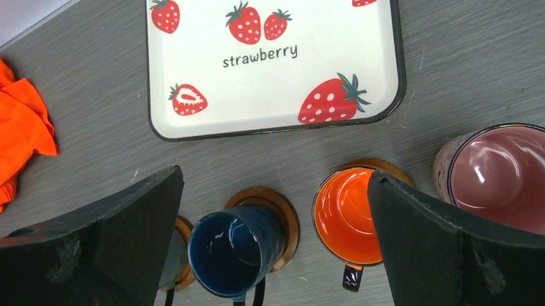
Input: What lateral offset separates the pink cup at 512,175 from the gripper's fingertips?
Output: 0.237 metres right.
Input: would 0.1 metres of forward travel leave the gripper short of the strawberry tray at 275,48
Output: Yes.
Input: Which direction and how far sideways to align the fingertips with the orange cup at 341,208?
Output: 0.071 metres right.
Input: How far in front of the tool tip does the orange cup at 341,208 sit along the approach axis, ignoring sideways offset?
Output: Approximately 0.083 metres.
